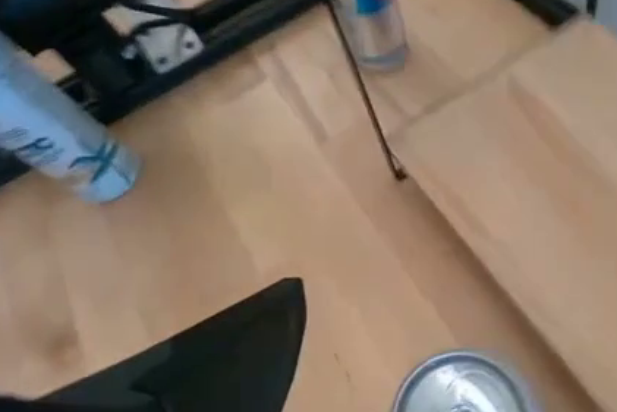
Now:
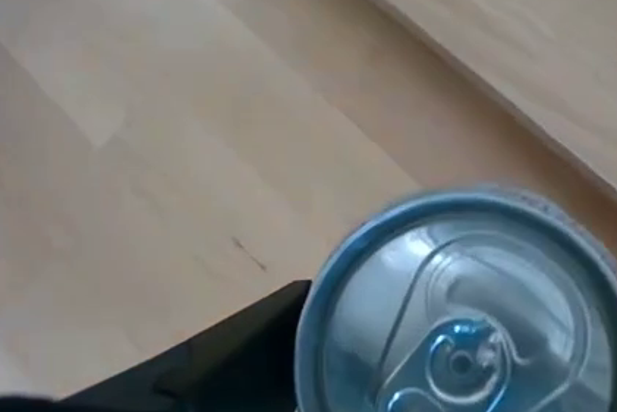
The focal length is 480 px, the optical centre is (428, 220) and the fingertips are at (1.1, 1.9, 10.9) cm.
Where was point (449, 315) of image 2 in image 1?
[459, 402]
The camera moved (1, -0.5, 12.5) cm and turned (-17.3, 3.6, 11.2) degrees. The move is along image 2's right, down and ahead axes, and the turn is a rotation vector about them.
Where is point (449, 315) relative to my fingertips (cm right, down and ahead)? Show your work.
In image 1: (459, 402)
Lens distortion: small
Corrected for the turn = (459, 402) rotated by (17.3, -3.6, -11.2) degrees = (447, 244)
Disparity in y = 244 − 315 = -71 px
Pixels from centre = 244 − 220 = 24 px
Depth = (focal length × move down − pixels from centre × move ahead) / disparity = (480 × (-0.5) − 24 × 12.5) / (-71) = (-240 − 300) / (-71) = -540 / (-71) = 7.6 cm
Right of the camera = (x − centre x) × depth / focal length = (449 − 428) × 7.6 / 480 = 0.3 cm
Down from the camera = (y − centre y) × depth / focal length = (315 − 220) × 7.6 / 480 = 1.5 cm
Offset = (right, down, depth) − fingertips = (0.3, 1.5, 7.6) − (1.1, 1.9, 10.9) = (-0.8, -0.4, -3.3) cm
If I closed now, would that point be between the fingertips? maybe
